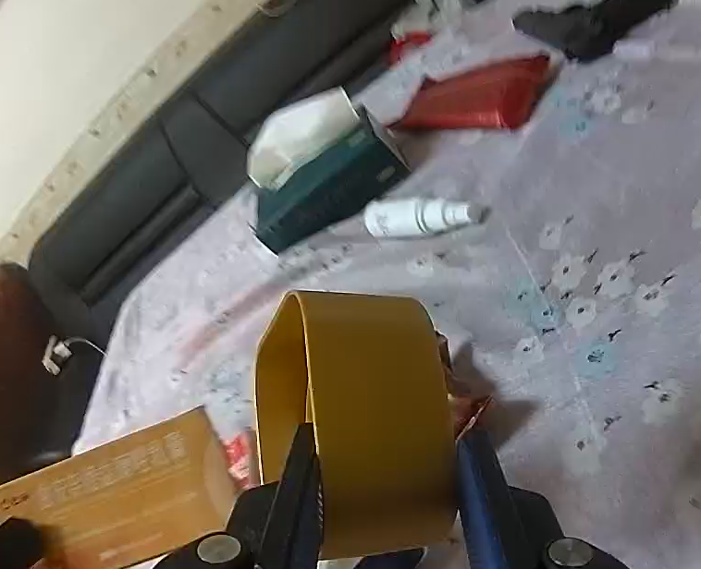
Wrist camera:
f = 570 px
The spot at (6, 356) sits 1.77 m from the camera.
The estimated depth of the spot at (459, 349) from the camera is 0.32 m.
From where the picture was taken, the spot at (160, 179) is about 1.62 m away.
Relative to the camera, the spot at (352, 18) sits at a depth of 1.37 m.
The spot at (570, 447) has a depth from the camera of 0.23 m.
